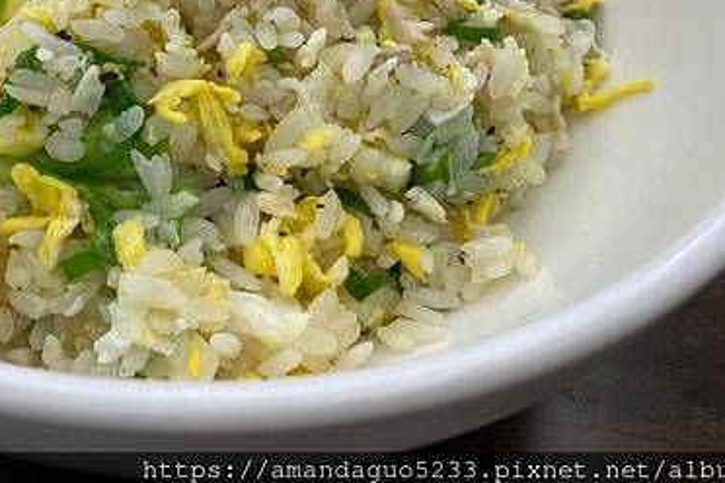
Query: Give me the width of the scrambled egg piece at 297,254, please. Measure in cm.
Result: Maybe 2.0 centimetres.
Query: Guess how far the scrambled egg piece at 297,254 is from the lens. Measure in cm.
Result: Its depth is about 28.4 centimetres.
